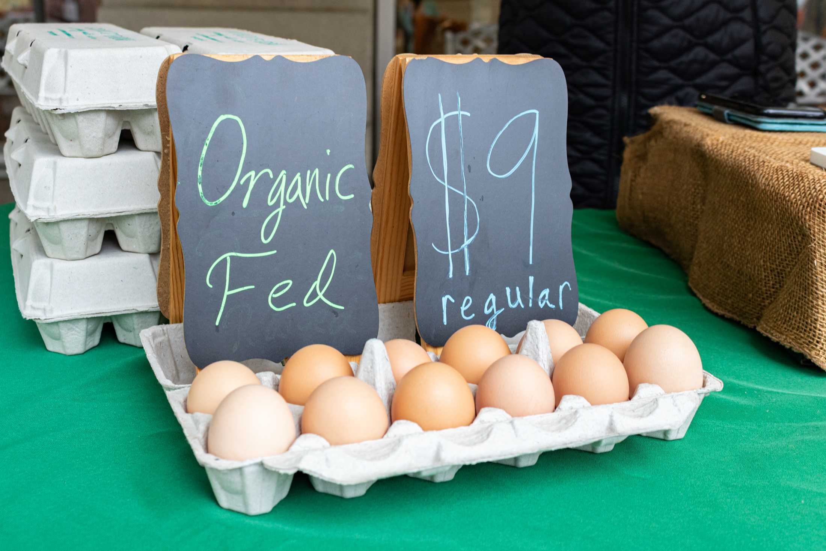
In the depth comparison of the spot at (x=680, y=257) and the gray pulp egg carton at pixel (x=409, y=434), the closer one is the gray pulp egg carton at pixel (x=409, y=434).
In the depth comparison of the spot at (x=107, y=387) and the brown egg at pixel (x=251, y=424), the closer one is the brown egg at pixel (x=251, y=424).
In the depth comparison of the spot at (x=523, y=111) and the spot at (x=548, y=430), the closer one is the spot at (x=548, y=430).
The range from the camera to the chalkboard sign at pixel (x=273, y=206) is 717 millimeters.
